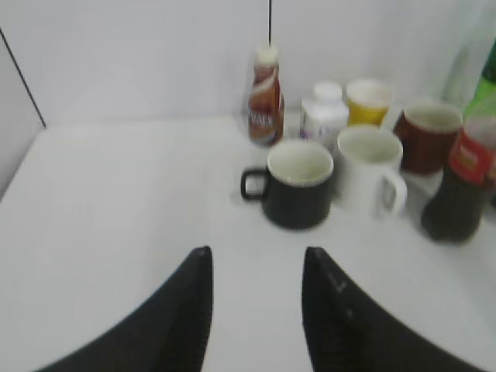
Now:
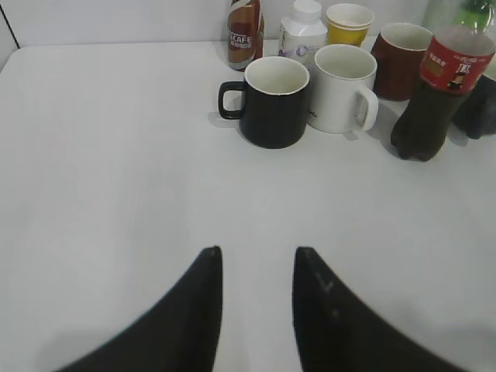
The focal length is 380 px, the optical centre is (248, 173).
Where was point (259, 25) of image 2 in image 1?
[279, 105]
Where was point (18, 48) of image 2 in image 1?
[45, 127]
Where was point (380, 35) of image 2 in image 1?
[403, 113]
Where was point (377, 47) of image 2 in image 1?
[400, 125]
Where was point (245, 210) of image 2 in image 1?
[270, 307]
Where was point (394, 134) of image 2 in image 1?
[424, 217]
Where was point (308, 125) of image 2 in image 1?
[333, 206]
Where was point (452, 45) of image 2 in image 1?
[483, 139]
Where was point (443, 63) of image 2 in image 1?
[475, 158]
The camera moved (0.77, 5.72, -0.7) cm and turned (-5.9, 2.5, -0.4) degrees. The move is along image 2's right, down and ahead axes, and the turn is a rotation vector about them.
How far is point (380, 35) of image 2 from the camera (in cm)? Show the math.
Same point in image 1: (403, 113)
Lens distortion: small
Corrected for the turn = (403, 113) rotated by (5.9, -2.5, 0.4) degrees = (388, 74)
Parallax in y = 74 - 35 = 39 px
Pixels from centre = 74 - 173 = -99 px
Depth = (focal length * move down - pixels from centre * move ahead) / parallax = (380 * 5.72 - (-99) * (-0.7)) / 39 = (2173.6 - 69.3) / 39 = 2104.3 / 39 = 54.0 cm
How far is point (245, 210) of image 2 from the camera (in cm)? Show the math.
Same point in image 1: (270, 307)
Lens distortion: small
Corrected for the turn = (270, 307) rotated by (5.9, -2.5, 0.4) degrees = (252, 264)
Parallax in y = 264 - 210 = 54 px
Pixels from centre = 264 - 173 = 91 px
Depth = (focal length * move down - pixels from centre * move ahead) / parallax = (380 * 5.72 - 91 * (-0.7)) / 54 = (2173.6 - (-63.7)) / 54 = 2237.3 / 54 = 41.4 cm
